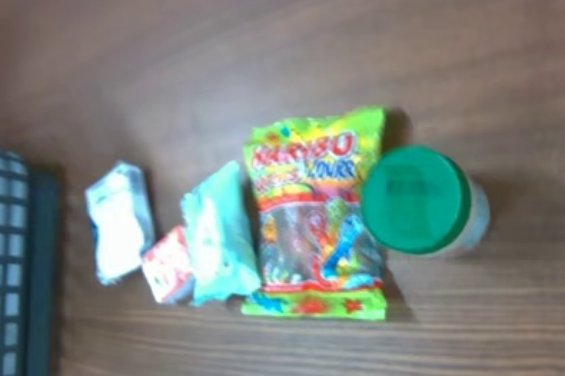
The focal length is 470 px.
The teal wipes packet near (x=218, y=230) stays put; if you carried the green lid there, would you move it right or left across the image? Left
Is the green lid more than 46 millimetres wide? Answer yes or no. Yes
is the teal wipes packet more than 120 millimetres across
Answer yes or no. No
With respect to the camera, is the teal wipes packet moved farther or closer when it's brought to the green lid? Closer
